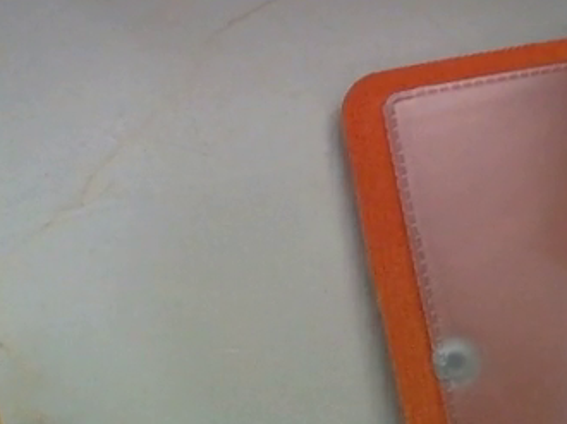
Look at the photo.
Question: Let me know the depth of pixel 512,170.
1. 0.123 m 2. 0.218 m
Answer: 1.

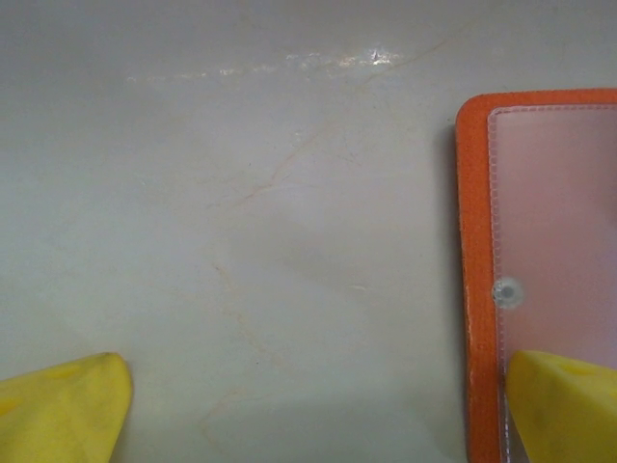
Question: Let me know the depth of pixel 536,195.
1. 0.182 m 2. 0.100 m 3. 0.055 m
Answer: 2.

